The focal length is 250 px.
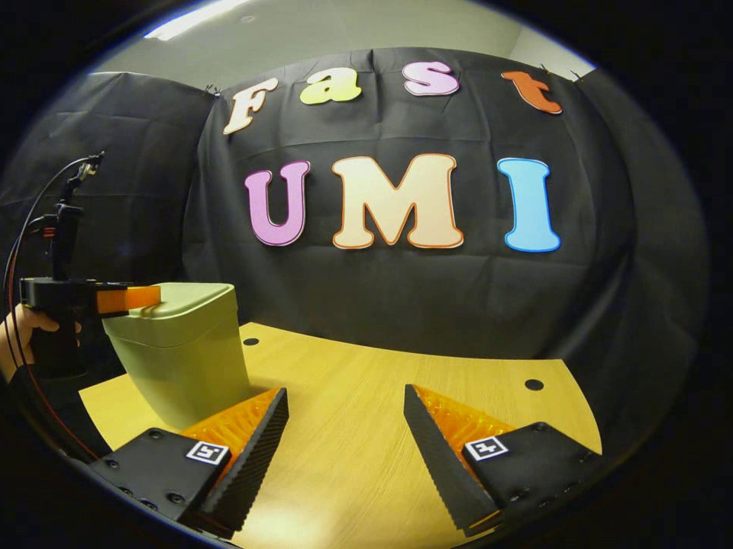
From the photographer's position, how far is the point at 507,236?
1.772 ft

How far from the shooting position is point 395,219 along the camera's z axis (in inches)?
24.74

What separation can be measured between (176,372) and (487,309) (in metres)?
0.673

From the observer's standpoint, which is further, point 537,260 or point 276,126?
point 276,126

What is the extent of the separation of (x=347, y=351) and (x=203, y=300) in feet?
1.488

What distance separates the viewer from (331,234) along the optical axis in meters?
0.684

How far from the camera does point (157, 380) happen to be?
0.694 feet

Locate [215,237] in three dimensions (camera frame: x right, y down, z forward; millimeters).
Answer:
(-584, -170, 810)

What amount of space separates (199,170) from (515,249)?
121.4 cm

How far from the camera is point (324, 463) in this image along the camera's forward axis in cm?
27.0

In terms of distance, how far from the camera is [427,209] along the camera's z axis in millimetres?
601

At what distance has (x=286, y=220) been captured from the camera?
0.708m

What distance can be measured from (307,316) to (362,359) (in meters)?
0.250

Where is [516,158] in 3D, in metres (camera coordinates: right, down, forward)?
(0.423, -0.366, 0.508)

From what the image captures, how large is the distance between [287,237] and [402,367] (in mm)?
537

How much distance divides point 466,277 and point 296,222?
0.513 m

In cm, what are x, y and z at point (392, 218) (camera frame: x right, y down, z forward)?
(7.0, -16.9, 63.1)

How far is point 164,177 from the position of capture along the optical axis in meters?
0.643

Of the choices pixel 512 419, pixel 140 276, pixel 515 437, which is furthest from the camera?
pixel 140 276

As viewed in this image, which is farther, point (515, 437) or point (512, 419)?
point (512, 419)

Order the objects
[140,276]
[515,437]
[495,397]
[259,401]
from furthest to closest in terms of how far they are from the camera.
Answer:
[140,276] > [495,397] > [259,401] > [515,437]

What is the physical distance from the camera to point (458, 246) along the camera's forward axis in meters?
0.587

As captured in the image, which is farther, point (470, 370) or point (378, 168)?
point (378, 168)
